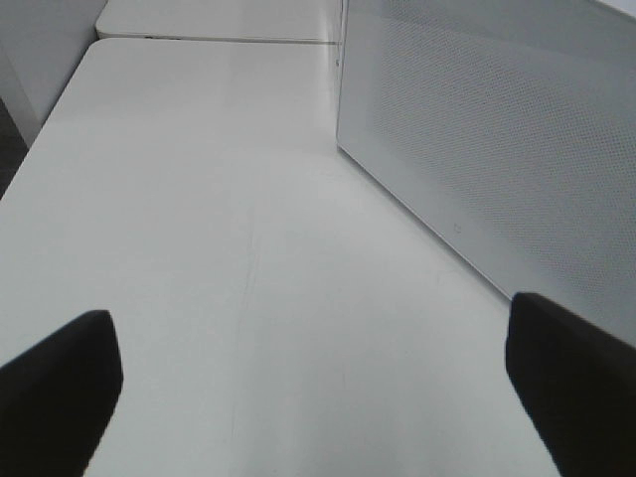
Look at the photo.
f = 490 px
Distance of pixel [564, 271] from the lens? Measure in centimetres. It's roughly 36 cm from the lens.
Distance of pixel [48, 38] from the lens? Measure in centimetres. The depth is 60 cm.
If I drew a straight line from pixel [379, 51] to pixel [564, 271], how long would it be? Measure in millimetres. Just about 236 mm.
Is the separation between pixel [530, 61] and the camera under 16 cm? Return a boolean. false
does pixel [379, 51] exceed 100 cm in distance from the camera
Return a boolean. false
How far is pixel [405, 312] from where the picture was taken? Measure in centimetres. That's 42 cm.
